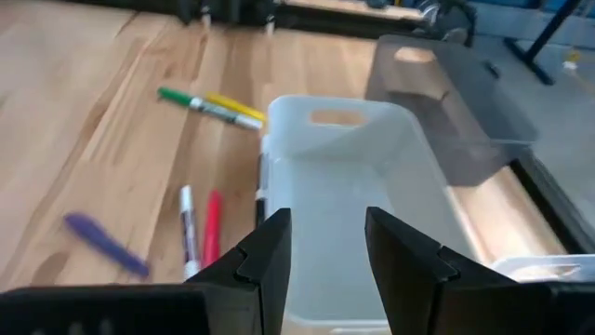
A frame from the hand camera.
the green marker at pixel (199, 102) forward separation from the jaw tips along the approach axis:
26.6 centimeters
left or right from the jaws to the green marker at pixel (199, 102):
Left
